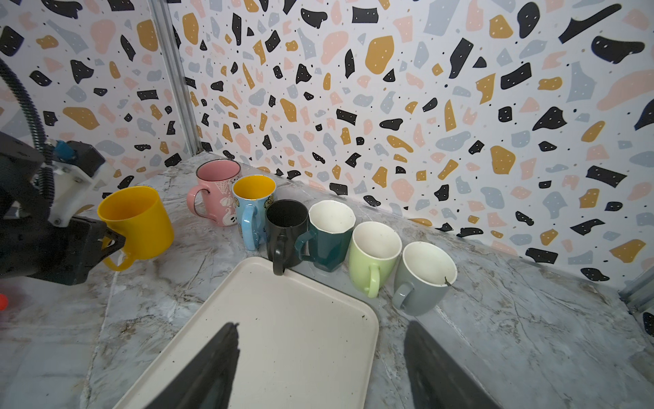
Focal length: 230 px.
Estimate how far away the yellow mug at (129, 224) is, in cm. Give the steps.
Real span ≈ 11.5 cm
Edges: (115, 192), (144, 259)
Span in pixels = √((144 - 115)² + (259 - 192)²) = 73 px
Depth = focal length · real span / span in pixels = 230 · 11.5 / 73 = 36.2 cm
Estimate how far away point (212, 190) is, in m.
0.455
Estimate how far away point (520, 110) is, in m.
0.425
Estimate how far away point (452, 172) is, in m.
0.525
